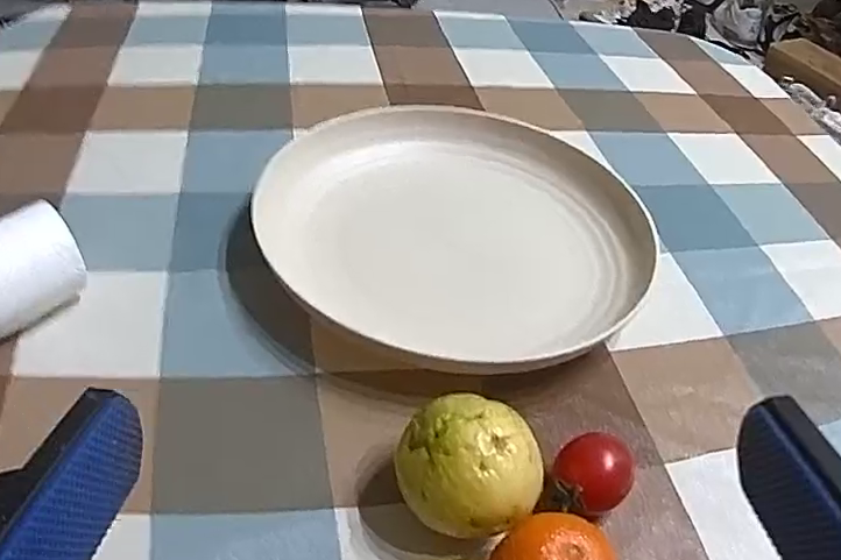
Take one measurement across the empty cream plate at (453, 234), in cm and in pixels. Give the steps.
Actual size ≈ 21.8 cm
Edge pixels: (253, 233), (658, 248)
Size in pixels = √((658 − 253)² + (248 − 233)²) = 405 px
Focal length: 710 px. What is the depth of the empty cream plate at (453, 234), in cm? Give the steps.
Depth = focal length × actual size / size in pixels = 710 × 21.8 / 405 = 38.2 cm
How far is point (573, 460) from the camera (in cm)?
25.5
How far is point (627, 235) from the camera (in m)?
0.407
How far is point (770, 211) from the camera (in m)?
0.484
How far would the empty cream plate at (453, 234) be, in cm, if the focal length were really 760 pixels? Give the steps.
Depth = focal length × actual size / size in pixels = 760 × 21.8 / 405 = 40.9 cm
